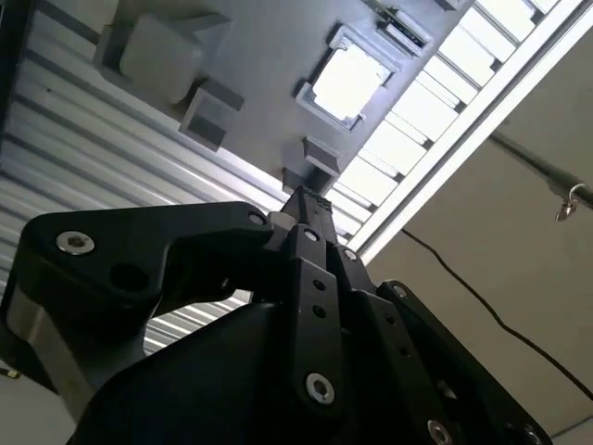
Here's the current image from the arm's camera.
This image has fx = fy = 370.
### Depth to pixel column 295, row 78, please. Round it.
29 cm

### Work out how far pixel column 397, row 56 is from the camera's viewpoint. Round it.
28 cm

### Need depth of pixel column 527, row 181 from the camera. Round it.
125 cm

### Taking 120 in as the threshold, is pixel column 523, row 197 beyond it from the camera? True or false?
False

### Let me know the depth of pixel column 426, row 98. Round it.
31 cm

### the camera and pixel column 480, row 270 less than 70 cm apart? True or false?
False

